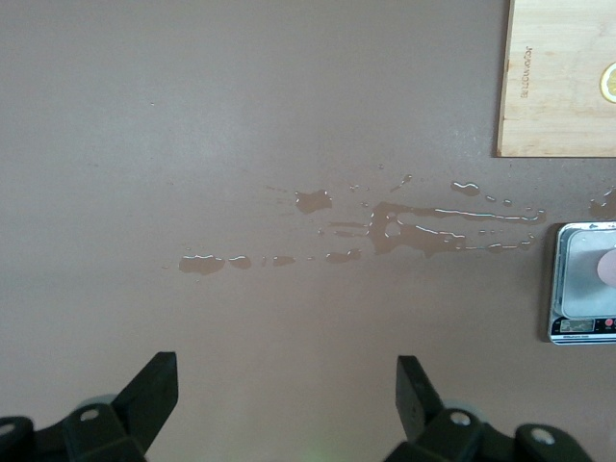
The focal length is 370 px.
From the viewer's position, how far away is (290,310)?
623 millimetres

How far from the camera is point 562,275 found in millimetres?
576

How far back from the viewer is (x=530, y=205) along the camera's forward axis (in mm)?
586

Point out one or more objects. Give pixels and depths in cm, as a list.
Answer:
- puddles [412, 236]: 59.7 cm
- scale [583, 294]: 57.5 cm

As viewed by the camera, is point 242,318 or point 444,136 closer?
point 444,136

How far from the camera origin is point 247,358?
0.640 m

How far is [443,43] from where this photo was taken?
54.1 centimetres

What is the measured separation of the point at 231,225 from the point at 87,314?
29.4 centimetres

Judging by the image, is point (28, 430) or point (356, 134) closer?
point (28, 430)

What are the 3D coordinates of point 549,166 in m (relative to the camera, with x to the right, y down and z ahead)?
(0.369, -0.107, 0.574)

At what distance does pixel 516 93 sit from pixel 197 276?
566 millimetres

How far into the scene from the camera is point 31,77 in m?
0.552

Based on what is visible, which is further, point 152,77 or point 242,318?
point 242,318

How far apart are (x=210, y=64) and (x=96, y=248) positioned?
1.127 ft

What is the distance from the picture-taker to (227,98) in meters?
0.557

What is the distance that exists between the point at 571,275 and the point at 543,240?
6.6 cm

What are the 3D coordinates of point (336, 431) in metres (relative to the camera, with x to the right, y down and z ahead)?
(0.046, 0.353, 0.666)

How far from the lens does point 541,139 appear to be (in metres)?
0.556
